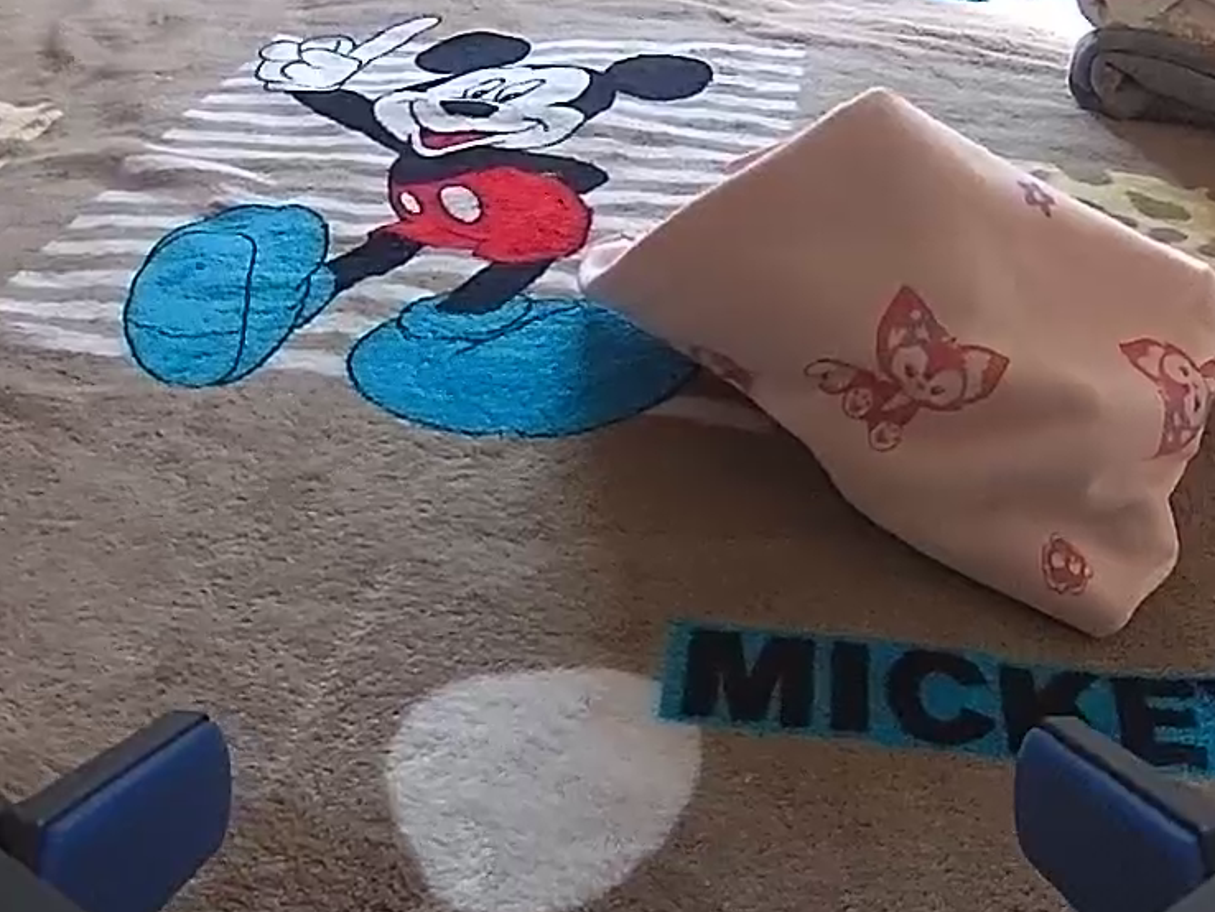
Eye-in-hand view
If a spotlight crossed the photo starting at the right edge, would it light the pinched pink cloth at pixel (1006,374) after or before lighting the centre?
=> before
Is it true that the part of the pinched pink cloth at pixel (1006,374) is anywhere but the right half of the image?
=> no
